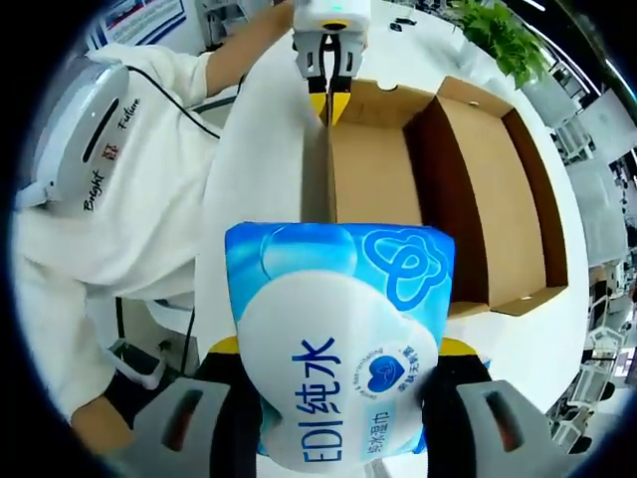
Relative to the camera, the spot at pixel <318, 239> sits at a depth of 2.9 in.
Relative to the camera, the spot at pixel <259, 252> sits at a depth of 2.8 in.
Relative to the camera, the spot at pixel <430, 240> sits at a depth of 3.0 in.
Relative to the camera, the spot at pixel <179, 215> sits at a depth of 9.1 in.
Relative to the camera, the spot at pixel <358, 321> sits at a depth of 2.5 in.
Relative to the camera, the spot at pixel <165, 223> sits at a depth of 8.6 in.
